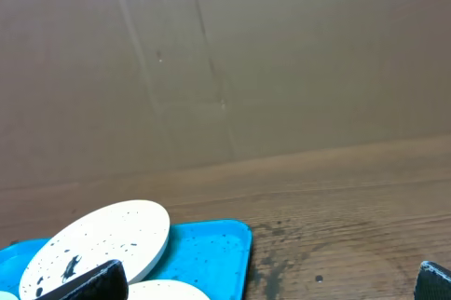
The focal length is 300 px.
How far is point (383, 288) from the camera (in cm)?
29.6
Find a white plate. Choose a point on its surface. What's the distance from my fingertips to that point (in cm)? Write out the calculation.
Where the fingertips would meet: at (268, 277), depth: about 9.5 cm
White plate: at (100, 241), depth: about 42.9 cm
Forward = object depth - fingertip depth = 42.9 - 9.5 = 33.4 cm
Right of the fingertips: about -24.2 cm
Down from the fingertips: about 7.3 cm
Total distance = sqrt(forward^2 + right^2 + down^2) = sqrt(33.4^2 + (-24.2)^2 + 7.3^2) = 41.9 cm
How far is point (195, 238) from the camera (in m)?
0.418
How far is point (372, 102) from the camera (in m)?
0.572
